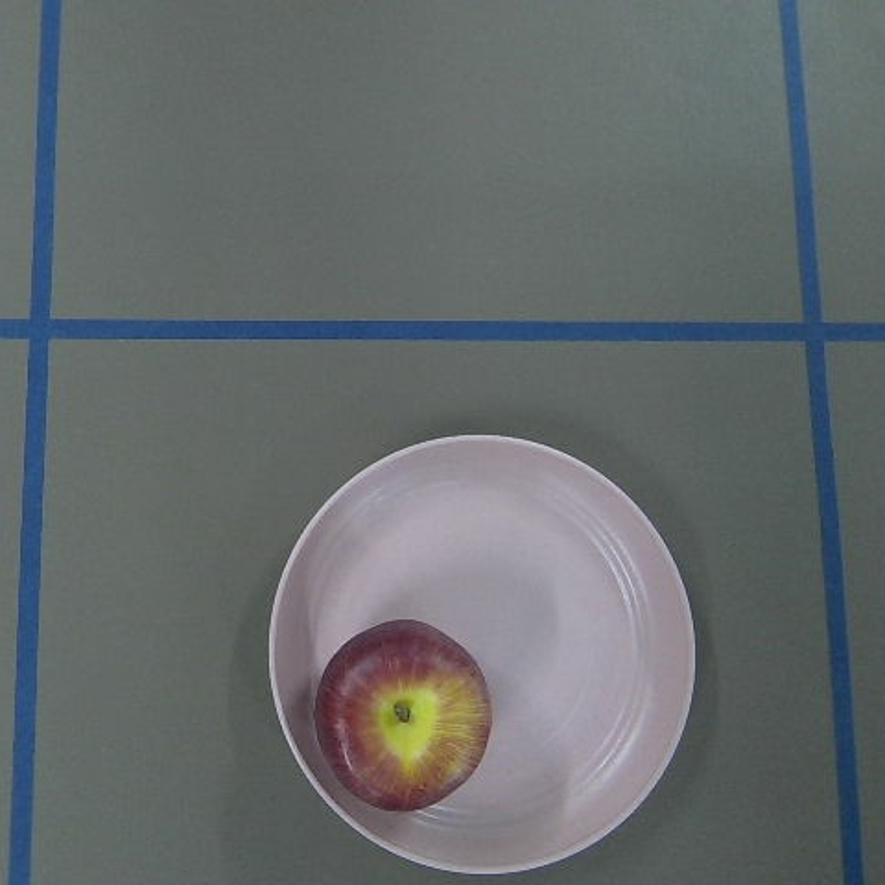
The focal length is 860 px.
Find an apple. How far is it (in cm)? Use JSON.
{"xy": [401, 710], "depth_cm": 35.3}
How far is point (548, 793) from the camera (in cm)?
40.8
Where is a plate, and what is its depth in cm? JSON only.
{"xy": [495, 539], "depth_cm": 42.7}
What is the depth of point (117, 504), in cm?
42.8
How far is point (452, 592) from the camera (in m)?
0.424
